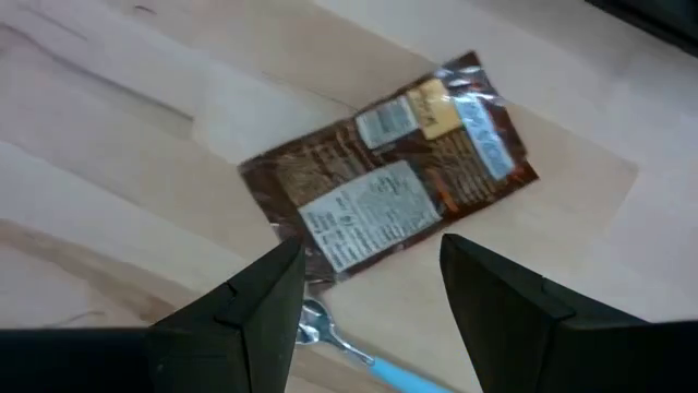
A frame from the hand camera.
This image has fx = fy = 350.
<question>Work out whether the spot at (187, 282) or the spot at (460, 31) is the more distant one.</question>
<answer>The spot at (187, 282)</answer>
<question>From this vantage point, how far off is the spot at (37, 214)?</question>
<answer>19.8 centimetres</answer>
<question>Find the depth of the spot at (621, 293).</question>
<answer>18.7 centimetres</answer>
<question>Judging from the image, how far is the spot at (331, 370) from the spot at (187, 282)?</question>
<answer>9.8 centimetres</answer>
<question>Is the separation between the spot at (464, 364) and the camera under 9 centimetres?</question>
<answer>No</answer>
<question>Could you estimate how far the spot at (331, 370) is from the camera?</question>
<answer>20.7 centimetres</answer>
